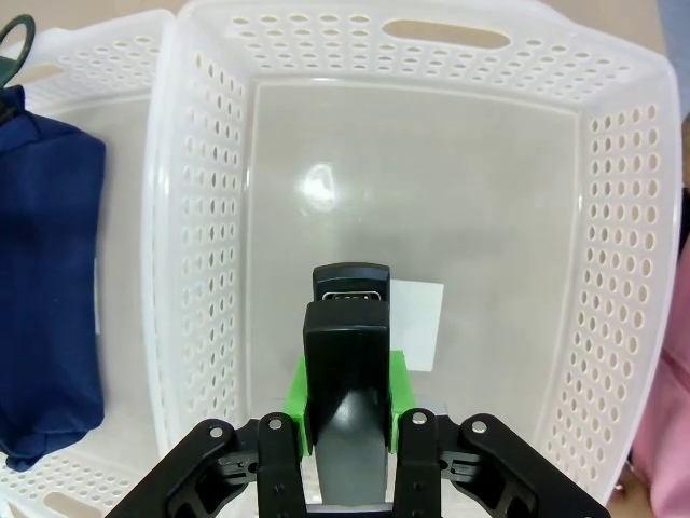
Find the distance between the navy pouch @ (43,271) and the camera.
Answer:
approx. 0.170 meters
Find the distance between the point at (110,490) and the camera.
Answer:
approx. 0.211 meters
Find the distance between the point at (270,179) and the camera.
Answer:
approx. 0.201 meters
Find the distance between the stapler @ (347,368) and the camera.
Answer:
approx. 0.113 meters
Find the distance between the point at (367,325) and the camera.
Answer:
approx. 0.110 meters
Find the distance between the point at (536,168) and the camera.
Answer:
approx. 0.192 meters
Which is nearer to the camera, would you say: the point at (232,489) or the point at (101,299)?
Answer:
the point at (232,489)
How much distance separates the camera from the point at (325,195)?
Answer:
approx. 0.201 meters
